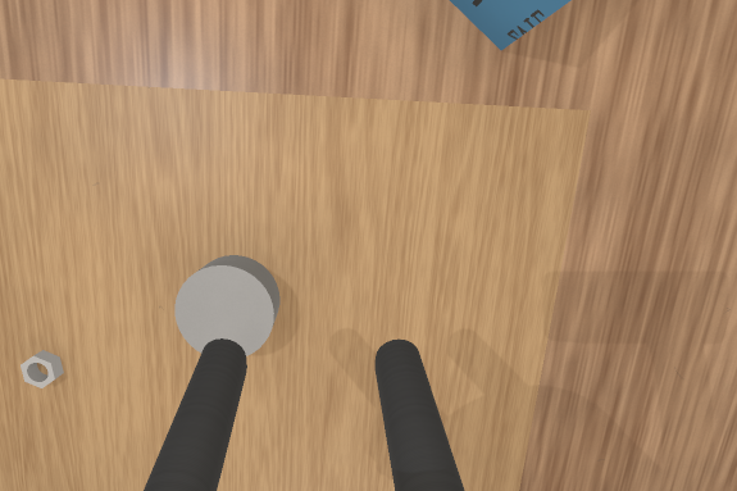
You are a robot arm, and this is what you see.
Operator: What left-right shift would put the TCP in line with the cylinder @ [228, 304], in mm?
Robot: left by 39 millimetres
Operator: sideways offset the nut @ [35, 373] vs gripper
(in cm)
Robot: left by 15 centimetres
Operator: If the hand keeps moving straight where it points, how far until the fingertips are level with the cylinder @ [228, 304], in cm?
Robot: 7 centimetres
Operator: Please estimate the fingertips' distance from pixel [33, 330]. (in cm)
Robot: 18 centimetres
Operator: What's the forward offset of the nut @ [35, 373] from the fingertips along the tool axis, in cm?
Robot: 8 centimetres
